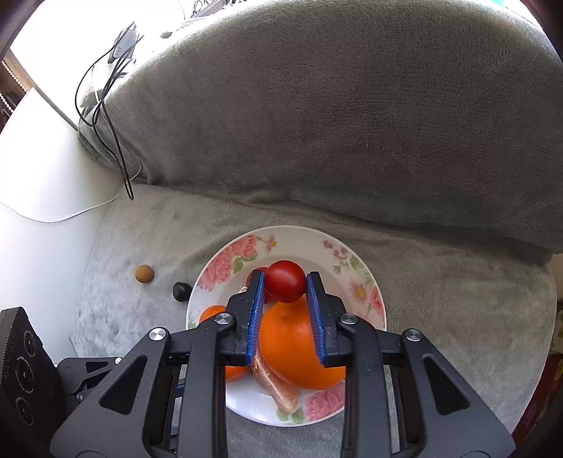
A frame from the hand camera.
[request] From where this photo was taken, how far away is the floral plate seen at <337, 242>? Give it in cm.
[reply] Somewhere near 17.2 centimetres.
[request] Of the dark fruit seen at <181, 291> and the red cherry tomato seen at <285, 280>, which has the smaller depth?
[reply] I'd say the red cherry tomato.
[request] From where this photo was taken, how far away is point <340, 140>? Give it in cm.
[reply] Approximately 13.7 centimetres.
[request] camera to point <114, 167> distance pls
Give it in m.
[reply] Somewhere near 0.390 metres.
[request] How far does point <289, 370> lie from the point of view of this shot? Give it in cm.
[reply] Estimated at 11.8 centimetres.
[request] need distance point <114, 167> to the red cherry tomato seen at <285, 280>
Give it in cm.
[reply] Estimated: 51.2 centimetres.
